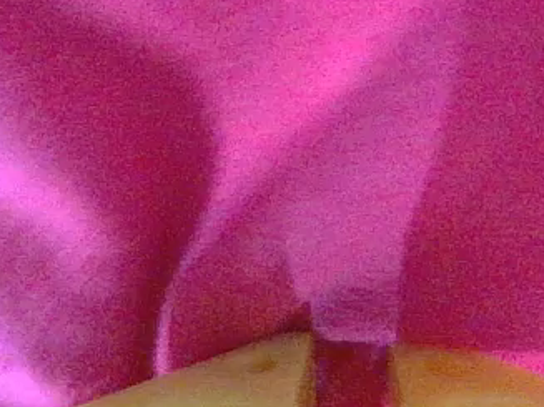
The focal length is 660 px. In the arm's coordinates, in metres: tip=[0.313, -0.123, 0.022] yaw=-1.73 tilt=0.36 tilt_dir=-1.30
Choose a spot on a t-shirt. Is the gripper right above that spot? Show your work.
T-shirt: at (350, 22)
Where the gripper would land: (350, 367)
Offset right in the image ≈ -0.002 m
Offset up in the image ≈ 0.049 m
Image right, in the arm's axes = (cos(yaw), sin(yaw)) = (cos(-1.73), sin(-1.73)) = (-0.159, -0.987)
Image up, in the arm's axes = (-sin(yaw), cos(yaw)) = (0.987, -0.159)
Move = offset right · image right + offset up · image up = -0.002 · (-0.159, -0.987) + 0.049 · (0.987, -0.159) = (0.049, -0.006) m
Target = tip + move = (0.313, -0.123) + (0.049, -0.006) = (0.362, -0.129) m
Distance to move = √(0.049² + (-0.006)²) = 0.049 m
Lined up (within 0.02 m)? 0.049 ≥ 0.02, so no
